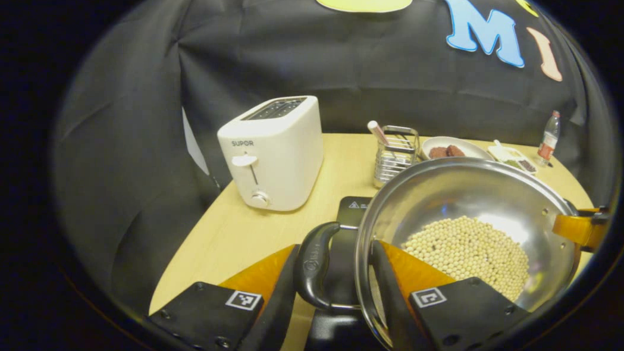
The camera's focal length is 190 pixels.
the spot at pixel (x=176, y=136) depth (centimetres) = 56.4
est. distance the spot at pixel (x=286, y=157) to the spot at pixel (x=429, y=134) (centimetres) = 53.7
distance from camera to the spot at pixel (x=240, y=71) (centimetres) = 51.5
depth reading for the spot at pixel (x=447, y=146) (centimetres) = 44.7
